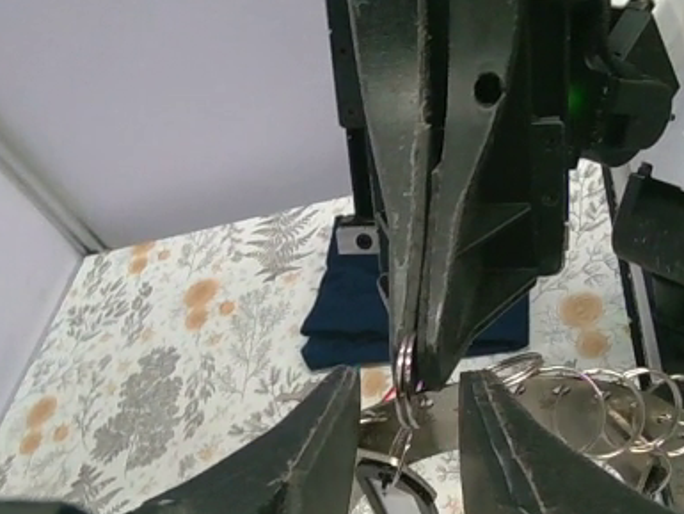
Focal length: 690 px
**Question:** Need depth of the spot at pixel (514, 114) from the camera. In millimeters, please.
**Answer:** 199 mm

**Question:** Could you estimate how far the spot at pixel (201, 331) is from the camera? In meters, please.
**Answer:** 0.795 m

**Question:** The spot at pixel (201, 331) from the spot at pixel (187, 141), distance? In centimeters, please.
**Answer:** 25.2 cm

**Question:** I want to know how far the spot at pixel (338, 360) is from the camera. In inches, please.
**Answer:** 26.3 in

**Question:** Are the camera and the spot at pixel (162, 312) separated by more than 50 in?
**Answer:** No

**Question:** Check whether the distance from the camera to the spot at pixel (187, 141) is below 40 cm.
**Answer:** No

